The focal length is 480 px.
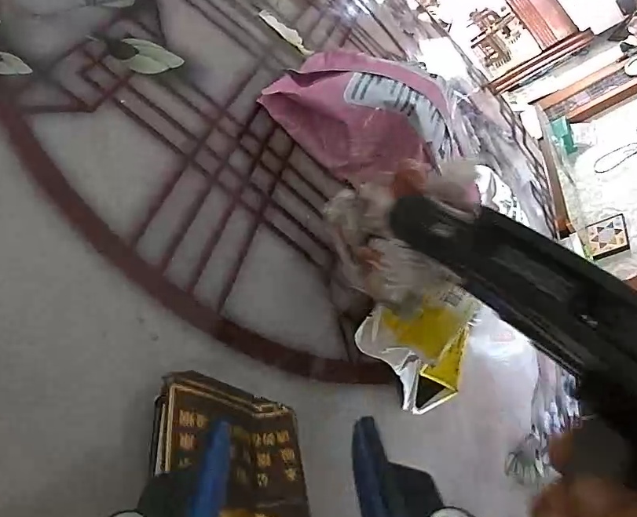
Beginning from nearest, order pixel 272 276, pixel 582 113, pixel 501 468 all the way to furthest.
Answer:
pixel 272 276 < pixel 501 468 < pixel 582 113

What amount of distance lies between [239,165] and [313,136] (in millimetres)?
51

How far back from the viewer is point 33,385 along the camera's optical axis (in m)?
0.125

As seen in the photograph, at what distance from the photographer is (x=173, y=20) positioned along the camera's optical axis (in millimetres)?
241

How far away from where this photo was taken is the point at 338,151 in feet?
0.849

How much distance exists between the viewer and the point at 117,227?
169mm

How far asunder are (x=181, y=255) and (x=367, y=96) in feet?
0.416

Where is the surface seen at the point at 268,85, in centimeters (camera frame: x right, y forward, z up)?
(-2.9, 27.5, 10.4)

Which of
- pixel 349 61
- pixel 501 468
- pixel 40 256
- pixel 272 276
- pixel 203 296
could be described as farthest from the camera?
pixel 501 468

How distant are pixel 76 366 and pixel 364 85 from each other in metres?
0.190

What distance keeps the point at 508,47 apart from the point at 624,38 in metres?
1.270

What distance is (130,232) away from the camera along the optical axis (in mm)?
172

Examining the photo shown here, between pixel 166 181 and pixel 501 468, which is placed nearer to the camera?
pixel 166 181

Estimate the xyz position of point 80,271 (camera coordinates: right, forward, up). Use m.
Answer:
(-0.081, 0.152, -0.003)

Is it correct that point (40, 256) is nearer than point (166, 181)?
Yes

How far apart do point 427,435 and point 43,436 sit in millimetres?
198

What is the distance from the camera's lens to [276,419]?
15.5cm

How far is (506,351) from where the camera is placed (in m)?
0.363

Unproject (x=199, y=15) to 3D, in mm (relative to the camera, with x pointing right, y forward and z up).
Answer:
(-69, 260, 148)

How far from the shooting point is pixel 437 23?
0.665 meters

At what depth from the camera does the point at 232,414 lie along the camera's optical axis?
146 millimetres

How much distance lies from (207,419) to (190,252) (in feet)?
0.242

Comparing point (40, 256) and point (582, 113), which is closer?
point (40, 256)
